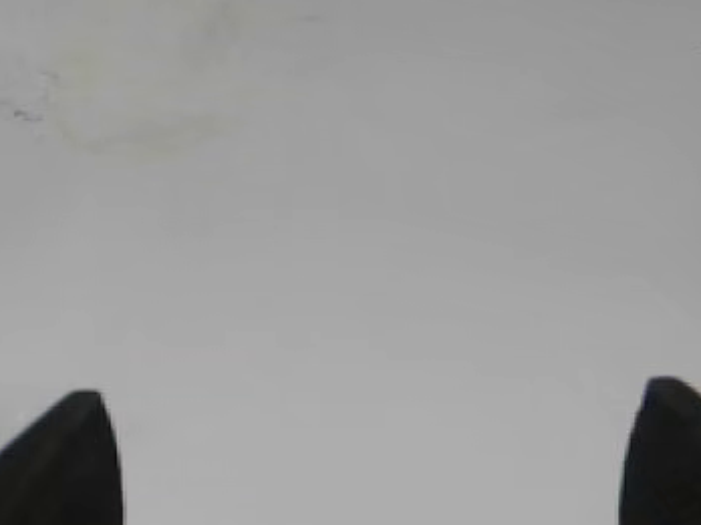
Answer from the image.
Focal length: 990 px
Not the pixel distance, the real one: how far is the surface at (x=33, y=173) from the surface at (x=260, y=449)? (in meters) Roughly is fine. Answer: I get 0.16 m.
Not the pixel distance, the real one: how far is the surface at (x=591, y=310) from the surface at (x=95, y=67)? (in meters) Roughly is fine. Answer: I get 0.25 m.
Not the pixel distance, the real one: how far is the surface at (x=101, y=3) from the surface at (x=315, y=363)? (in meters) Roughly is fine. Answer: I get 0.23 m.
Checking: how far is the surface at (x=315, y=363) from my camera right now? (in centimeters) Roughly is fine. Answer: 36 cm, roughly.
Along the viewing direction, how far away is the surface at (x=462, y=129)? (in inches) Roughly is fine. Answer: It's about 17 in away.
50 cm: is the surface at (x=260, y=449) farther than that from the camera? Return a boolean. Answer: False
